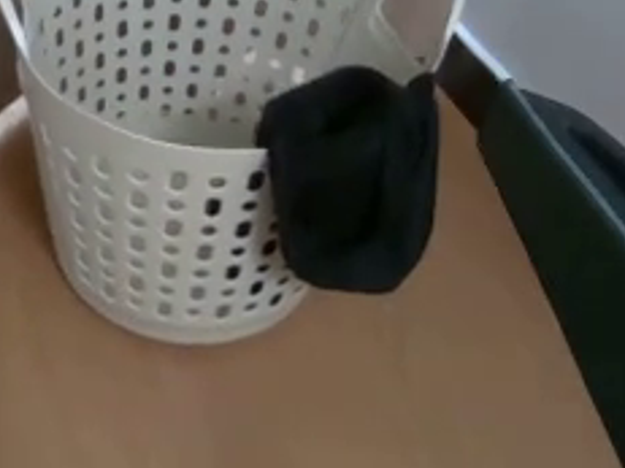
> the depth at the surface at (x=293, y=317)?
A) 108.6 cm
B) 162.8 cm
A
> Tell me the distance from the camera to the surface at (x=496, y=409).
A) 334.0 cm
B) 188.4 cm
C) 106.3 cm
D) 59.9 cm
C
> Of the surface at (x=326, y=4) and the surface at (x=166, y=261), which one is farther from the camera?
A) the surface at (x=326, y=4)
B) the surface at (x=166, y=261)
A
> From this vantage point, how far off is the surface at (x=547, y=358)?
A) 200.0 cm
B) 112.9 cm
B
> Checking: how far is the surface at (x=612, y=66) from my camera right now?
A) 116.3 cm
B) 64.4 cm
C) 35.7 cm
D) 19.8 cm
A
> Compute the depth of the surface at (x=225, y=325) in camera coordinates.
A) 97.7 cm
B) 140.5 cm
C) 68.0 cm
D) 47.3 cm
A
